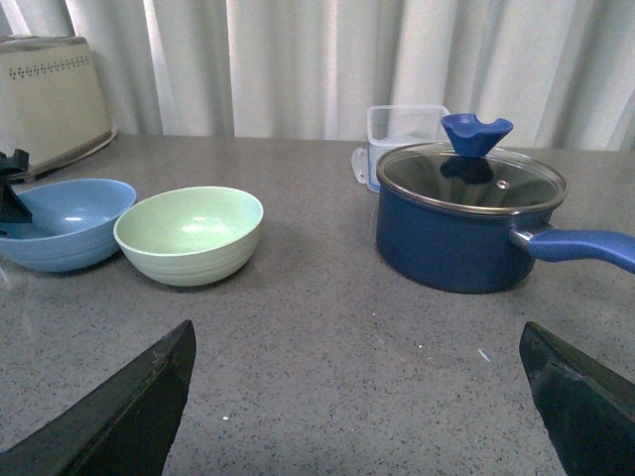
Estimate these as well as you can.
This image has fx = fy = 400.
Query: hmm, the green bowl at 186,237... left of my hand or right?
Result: left
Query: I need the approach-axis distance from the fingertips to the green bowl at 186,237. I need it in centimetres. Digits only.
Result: 29.6
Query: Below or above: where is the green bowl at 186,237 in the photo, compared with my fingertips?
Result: above
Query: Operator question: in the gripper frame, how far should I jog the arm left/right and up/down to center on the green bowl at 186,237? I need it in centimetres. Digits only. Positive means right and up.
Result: (-15.2, -13.9)
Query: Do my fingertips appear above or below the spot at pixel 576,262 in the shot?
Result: below
